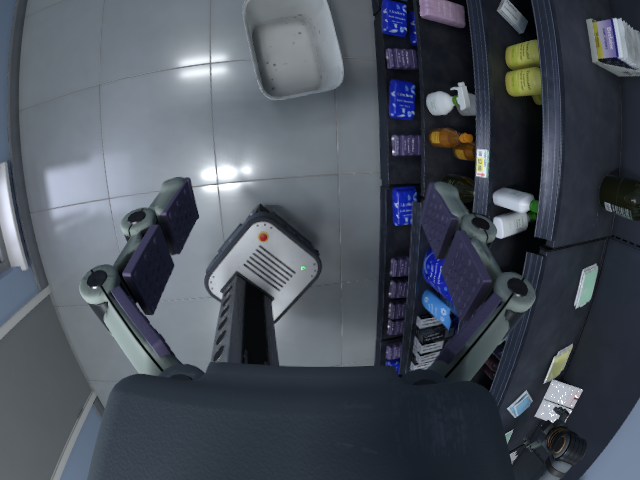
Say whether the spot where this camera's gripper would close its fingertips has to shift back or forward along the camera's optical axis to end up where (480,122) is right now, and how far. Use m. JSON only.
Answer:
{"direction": "forward", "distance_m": 0.584}

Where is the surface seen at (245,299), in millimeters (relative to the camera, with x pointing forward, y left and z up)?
(1190, 294, -234)

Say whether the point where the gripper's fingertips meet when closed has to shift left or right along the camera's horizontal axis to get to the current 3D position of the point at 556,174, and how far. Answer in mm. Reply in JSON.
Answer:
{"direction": "right", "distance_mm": 501}

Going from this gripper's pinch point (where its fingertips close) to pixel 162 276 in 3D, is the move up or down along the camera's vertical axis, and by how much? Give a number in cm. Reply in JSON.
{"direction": "down", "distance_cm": 3.3}

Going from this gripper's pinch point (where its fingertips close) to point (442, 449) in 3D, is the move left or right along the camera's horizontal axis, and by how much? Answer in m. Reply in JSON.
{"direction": "right", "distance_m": 0.025}

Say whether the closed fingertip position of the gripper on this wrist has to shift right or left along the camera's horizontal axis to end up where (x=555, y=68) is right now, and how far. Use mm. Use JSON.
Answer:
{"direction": "right", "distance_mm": 491}

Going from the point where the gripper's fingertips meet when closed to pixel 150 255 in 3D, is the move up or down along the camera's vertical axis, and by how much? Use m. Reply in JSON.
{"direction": "down", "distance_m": 0.025}

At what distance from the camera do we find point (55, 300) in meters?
1.423

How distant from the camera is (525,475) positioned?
859 mm

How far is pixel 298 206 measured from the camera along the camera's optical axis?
156.3cm

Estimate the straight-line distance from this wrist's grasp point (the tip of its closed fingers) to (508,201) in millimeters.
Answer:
747

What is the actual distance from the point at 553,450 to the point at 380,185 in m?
1.403

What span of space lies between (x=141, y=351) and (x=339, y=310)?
5.815 feet

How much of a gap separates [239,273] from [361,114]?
97.6cm

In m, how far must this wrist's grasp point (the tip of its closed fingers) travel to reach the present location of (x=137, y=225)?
0.074

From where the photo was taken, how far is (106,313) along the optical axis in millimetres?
79

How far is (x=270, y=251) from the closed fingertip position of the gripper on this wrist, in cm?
122.6

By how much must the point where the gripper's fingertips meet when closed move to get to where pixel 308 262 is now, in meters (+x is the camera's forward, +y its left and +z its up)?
(1.255, 0.047, -0.120)

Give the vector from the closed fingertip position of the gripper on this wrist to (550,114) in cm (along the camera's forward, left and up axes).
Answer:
(35.0, -48.5, 24.2)

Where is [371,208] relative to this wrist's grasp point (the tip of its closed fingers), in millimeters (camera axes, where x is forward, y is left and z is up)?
(1502, -279, 148)
